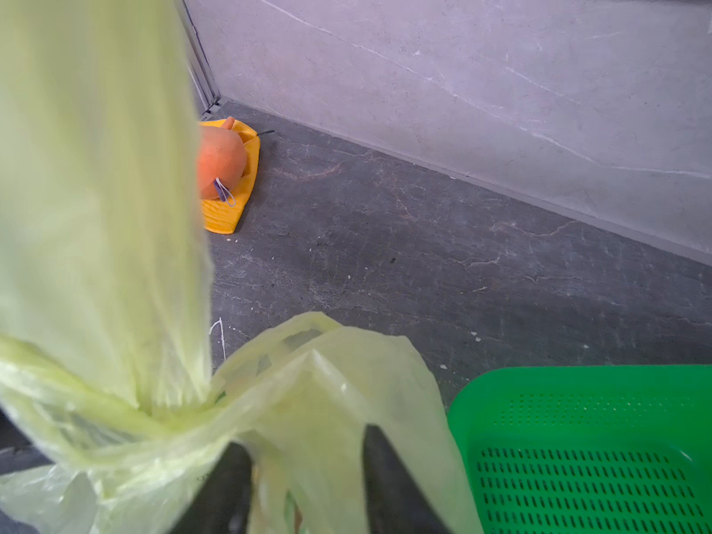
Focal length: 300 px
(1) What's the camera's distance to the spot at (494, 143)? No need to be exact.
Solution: 18 inches
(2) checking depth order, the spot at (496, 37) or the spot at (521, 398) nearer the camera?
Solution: The spot at (521, 398)
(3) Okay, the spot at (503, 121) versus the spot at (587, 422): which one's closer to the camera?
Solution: The spot at (587, 422)
